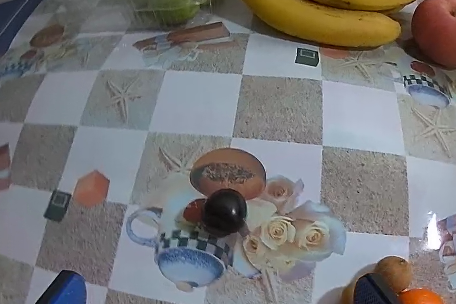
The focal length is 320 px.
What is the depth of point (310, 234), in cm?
20.2
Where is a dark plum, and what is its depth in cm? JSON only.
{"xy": [224, 210], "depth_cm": 19.5}
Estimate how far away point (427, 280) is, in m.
0.177
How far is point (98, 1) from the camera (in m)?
0.287
